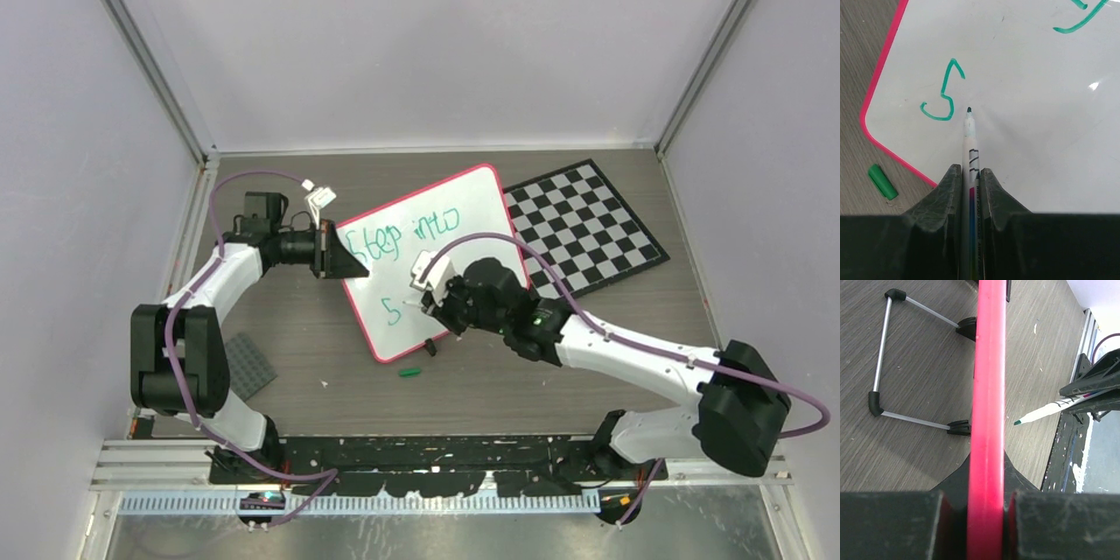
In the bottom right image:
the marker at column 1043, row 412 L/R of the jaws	right
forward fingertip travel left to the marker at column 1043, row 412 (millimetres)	71
